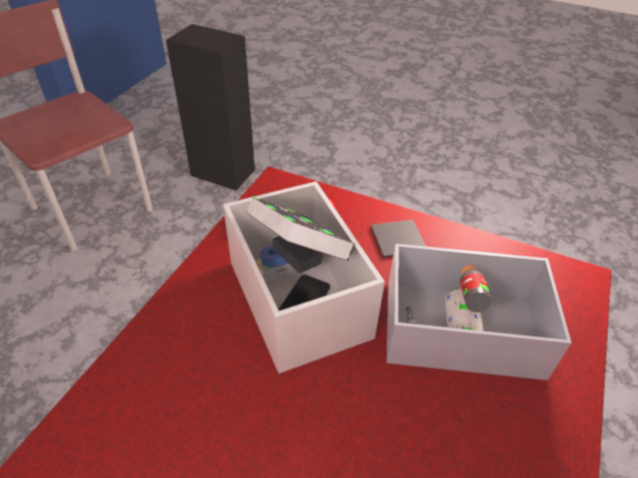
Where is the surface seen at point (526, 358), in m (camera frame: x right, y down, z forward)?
(0.370, 0.214, 0.918)

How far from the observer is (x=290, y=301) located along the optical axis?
3.484 feet

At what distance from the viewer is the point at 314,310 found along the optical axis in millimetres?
867

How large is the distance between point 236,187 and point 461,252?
1734 mm

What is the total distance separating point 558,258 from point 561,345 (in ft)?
1.184

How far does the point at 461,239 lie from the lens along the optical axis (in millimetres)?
1223

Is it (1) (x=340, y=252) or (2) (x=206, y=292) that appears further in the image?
(2) (x=206, y=292)

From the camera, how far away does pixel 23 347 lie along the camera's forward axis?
1922 millimetres

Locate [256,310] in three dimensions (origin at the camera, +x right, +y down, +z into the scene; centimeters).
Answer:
(-12.2, 13.8, 100.2)

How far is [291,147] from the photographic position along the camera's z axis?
288.9cm

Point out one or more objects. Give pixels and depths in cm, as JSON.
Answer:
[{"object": "bottle", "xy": [474, 290], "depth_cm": 94.4}, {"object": "tile", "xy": [396, 235], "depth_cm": 121.4}, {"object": "book", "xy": [300, 230], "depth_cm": 85.8}, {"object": "box", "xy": [297, 255], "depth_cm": 100.3}]

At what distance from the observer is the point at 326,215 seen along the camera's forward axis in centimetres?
105.9

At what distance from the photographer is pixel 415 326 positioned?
889 millimetres

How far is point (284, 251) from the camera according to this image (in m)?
1.017

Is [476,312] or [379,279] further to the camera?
[476,312]

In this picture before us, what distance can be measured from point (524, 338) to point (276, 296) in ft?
1.597

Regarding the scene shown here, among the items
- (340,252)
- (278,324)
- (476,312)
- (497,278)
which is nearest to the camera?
(278,324)

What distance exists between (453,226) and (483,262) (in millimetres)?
232
